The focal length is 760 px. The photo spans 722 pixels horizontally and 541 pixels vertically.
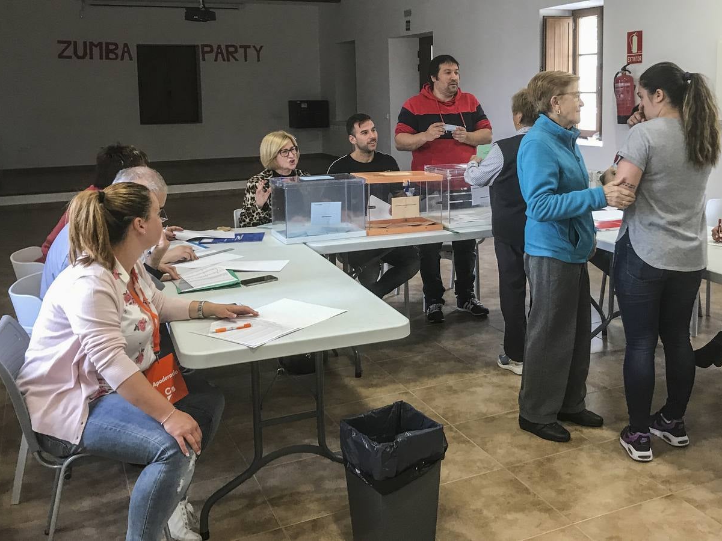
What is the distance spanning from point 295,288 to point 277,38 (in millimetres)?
12651

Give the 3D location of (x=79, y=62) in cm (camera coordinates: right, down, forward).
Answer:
(-490, -363, 1333)

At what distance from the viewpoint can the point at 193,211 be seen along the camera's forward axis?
32.4ft

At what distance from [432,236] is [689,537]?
1879 millimetres

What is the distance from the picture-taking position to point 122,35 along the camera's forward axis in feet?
44.4

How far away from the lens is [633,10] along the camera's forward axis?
6568 mm

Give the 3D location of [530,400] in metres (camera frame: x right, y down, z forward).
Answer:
(0.70, 0.53, 3.12)

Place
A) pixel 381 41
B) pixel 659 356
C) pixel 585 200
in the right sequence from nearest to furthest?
pixel 585 200 < pixel 659 356 < pixel 381 41

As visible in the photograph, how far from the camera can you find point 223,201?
1086 cm

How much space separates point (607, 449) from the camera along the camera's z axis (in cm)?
302

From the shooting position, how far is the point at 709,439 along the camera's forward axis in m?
3.08

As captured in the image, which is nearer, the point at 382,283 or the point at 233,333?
the point at 233,333

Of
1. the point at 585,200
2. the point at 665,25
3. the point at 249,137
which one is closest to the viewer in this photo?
the point at 585,200

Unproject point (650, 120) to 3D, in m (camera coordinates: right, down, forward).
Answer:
(1.03, -0.53, 2.70)

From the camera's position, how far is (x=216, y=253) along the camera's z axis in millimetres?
3479

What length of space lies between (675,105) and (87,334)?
2.06 meters

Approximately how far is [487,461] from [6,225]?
25.4 feet

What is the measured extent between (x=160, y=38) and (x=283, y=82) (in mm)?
2383

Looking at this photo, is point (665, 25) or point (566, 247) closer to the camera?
point (566, 247)

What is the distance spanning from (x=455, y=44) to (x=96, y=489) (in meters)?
7.83

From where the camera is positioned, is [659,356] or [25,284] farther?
[659,356]

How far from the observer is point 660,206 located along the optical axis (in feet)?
8.84

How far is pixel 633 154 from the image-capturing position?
265 cm
